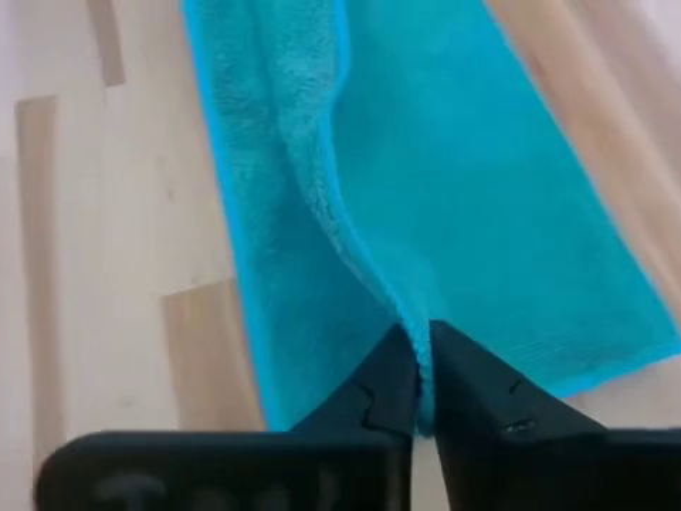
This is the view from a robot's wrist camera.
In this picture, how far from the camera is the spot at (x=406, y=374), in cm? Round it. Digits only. 8
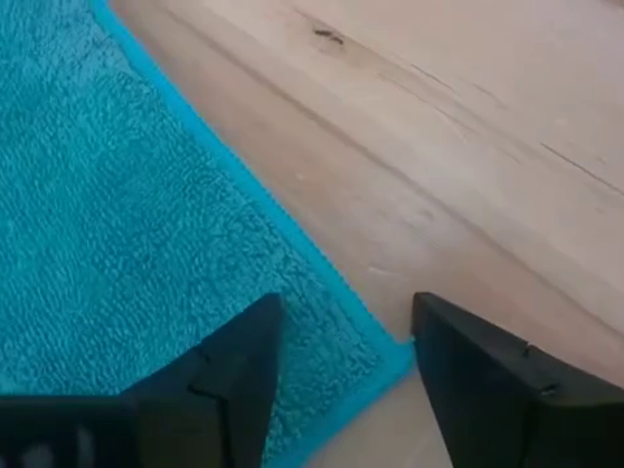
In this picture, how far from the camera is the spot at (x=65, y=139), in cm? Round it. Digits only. 13
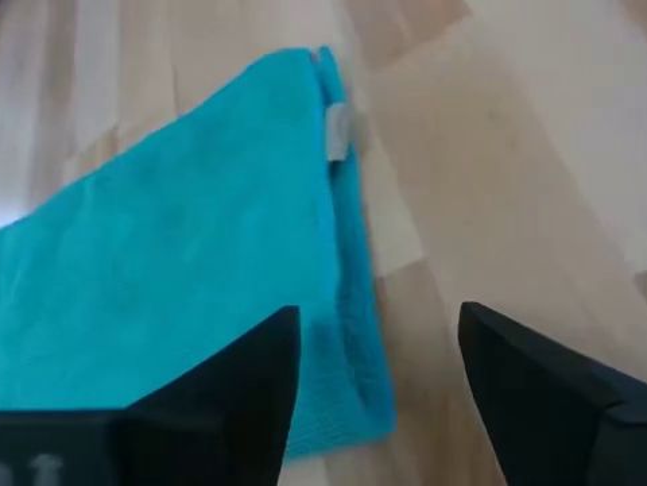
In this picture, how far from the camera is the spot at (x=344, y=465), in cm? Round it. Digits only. 12
